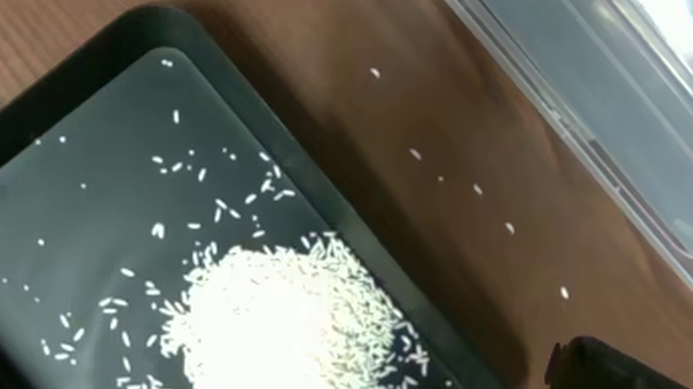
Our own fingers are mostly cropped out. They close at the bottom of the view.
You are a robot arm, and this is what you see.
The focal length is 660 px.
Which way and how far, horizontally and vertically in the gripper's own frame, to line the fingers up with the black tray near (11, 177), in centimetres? left: 12.2 centimetres, down: 8.3 centimetres
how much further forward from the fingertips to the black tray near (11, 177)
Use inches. 8.2 inches
